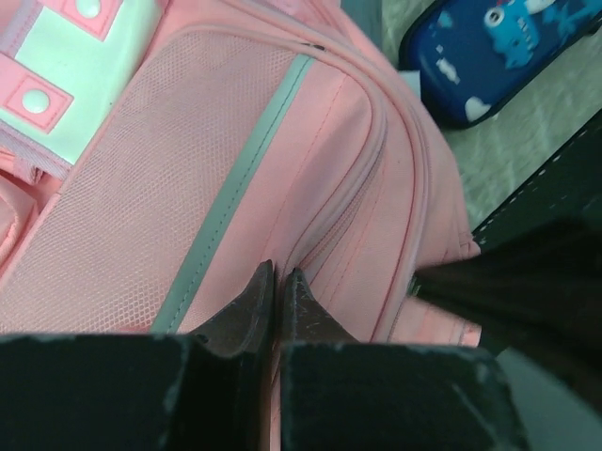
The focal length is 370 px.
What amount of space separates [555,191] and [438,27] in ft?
0.674

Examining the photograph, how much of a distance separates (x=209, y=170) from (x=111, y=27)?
102 millimetres

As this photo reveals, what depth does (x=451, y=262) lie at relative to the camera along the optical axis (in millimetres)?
177

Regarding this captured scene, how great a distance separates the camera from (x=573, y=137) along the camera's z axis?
36.5cm

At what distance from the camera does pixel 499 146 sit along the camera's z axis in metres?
0.351

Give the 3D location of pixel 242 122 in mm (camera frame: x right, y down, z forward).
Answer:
(-27, -49, 172)

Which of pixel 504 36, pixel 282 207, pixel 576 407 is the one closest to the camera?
pixel 282 207

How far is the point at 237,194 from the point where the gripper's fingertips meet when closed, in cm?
4.2

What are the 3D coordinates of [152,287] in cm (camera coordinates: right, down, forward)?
(-6.6, 2.7, 16.5)

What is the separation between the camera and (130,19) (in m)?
0.193

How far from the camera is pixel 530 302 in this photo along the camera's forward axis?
13.6cm

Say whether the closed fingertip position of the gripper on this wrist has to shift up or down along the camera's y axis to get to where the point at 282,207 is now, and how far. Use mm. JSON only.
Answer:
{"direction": "up", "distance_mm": 26}

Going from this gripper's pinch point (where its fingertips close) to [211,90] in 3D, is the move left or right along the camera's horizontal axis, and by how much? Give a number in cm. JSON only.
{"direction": "left", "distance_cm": 3.7}

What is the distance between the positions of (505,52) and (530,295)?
0.246 metres

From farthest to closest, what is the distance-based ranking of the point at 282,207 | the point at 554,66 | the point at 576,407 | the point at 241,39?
the point at 576,407 → the point at 554,66 → the point at 241,39 → the point at 282,207

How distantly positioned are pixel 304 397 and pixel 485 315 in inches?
5.89

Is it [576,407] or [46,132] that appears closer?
[46,132]

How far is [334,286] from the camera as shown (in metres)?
0.162

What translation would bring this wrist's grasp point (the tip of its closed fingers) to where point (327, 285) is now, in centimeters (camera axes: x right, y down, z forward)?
(1.8, 0.7, 1.1)

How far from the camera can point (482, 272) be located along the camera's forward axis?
158mm

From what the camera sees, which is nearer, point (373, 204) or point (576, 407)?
point (373, 204)

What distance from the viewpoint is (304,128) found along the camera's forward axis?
0.167 meters

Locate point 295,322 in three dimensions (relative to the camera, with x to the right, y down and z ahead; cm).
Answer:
(-0.1, 2.2, 8.6)

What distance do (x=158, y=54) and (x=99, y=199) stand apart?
81 millimetres

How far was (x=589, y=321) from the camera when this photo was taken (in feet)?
0.381

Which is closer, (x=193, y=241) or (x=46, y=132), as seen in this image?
(x=193, y=241)

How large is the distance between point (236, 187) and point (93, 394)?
13.8 cm
